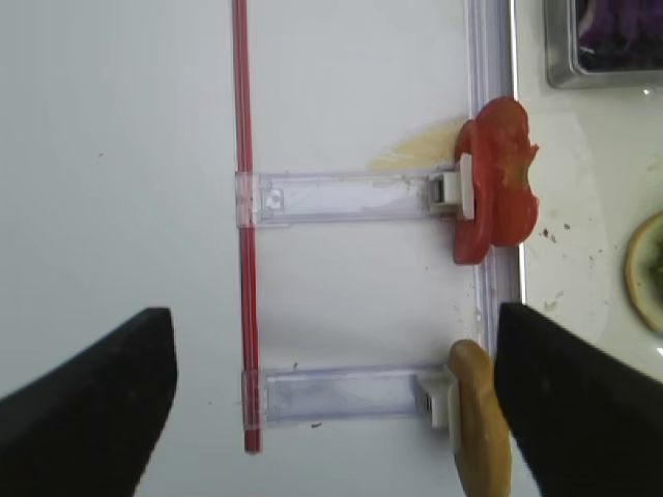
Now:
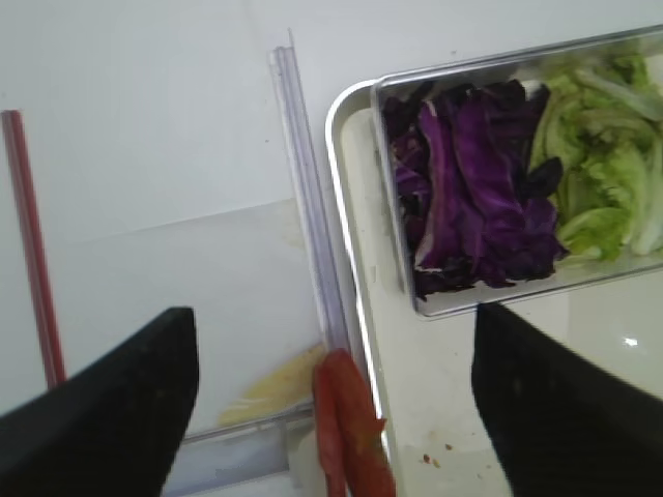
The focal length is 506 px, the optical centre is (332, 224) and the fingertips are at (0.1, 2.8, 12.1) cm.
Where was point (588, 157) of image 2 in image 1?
out of view
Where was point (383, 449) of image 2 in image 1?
[528, 182]
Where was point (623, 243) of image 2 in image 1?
out of view
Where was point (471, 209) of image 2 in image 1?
out of view
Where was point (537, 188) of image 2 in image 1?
out of view
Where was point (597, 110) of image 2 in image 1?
out of view
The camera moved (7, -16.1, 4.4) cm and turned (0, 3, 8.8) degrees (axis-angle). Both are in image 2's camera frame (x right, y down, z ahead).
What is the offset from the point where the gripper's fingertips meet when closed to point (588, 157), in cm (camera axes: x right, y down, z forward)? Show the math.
Match in image 1: out of view, so can't triangulate
Depth by eye ≈ 30.6 cm
Right of the camera ≈ 15.3 cm
Down from the camera ≈ -4.0 cm
Offset = (right, down, depth) - fingertips = (15.3, -4.0, 30.6) - (0.1, 2.8, 12.1) = (15.2, -6.8, 18.5) cm
Between the fingers? no
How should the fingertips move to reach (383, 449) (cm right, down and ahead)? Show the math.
Match in image 1: (528, 182)
Lens distortion: small
Without the rotation = (528, 182) rotated by (0, -3, -8.8) degrees = (490, 156)
Disparity in y = 156 - 449 = -293 px
Pixels from centre = 156 - 224 = -68 px
Depth = (focal length × move down - pixels from centre × move ahead) / disparity = (506 × (-16.1) - (-68) × 4.4) / (-293) = (-8146.6 - (-299.2)) / (-293) = -7847.4 / (-293) = 26.8 cm
Right of the camera = (x - centre x) × depth / focal length = (383 - 332) × 26.8 / 506 = 2.7 cm
Down from the camera = (y - centre y) × depth / focal length = (449 - 224) × 26.8 / 506 = 11.9 cm
Offset = (right, down, depth) - fingertips = (2.7, 11.9, 26.8) - (0.1, 2.8, 12.1) = (2.6, 9.1, 14.7) cm
Between the fingers? no
